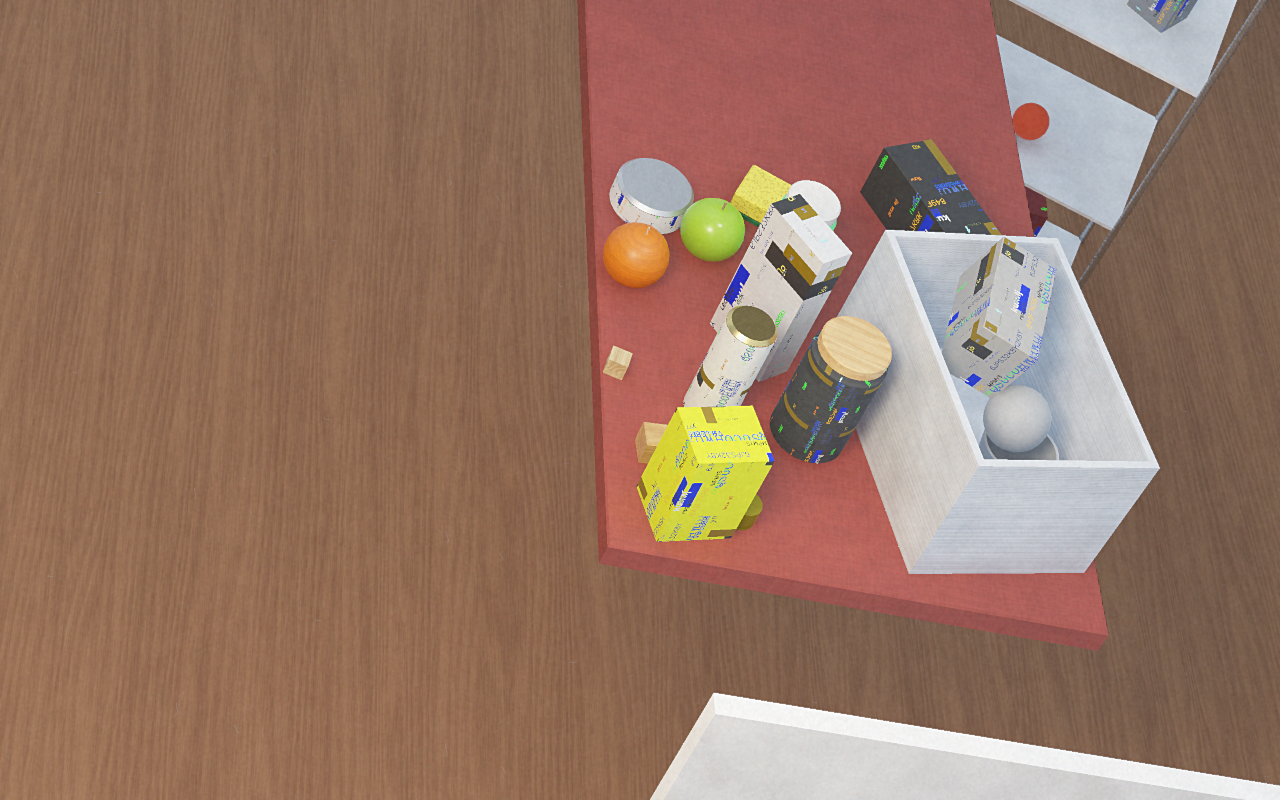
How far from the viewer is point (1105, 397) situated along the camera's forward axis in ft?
9.093

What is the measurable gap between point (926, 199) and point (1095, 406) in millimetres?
341

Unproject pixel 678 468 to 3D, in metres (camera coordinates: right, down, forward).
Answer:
(0.036, 0.064, 2.610)

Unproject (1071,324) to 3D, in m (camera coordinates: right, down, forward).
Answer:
(0.436, -0.076, 2.831)

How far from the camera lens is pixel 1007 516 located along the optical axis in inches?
106.22

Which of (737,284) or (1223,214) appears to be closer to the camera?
(737,284)

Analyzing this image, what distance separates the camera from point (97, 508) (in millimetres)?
3601

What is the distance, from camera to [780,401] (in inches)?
109.48

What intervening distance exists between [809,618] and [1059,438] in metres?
1.078

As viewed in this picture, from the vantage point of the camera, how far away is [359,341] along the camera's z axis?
12.923ft

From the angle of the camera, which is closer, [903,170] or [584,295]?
[903,170]

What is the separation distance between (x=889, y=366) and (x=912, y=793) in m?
0.601

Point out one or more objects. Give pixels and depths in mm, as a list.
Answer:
- can (733,359): 2699 mm
- box (786,276): 2762 mm

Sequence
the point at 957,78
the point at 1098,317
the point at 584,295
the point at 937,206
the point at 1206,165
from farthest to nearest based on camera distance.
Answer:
1. the point at 1206,165
2. the point at 1098,317
3. the point at 584,295
4. the point at 957,78
5. the point at 937,206

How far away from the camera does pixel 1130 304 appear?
454.2cm

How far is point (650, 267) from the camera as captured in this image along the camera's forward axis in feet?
9.290

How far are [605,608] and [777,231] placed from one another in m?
1.124

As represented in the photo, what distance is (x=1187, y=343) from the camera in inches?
178.16
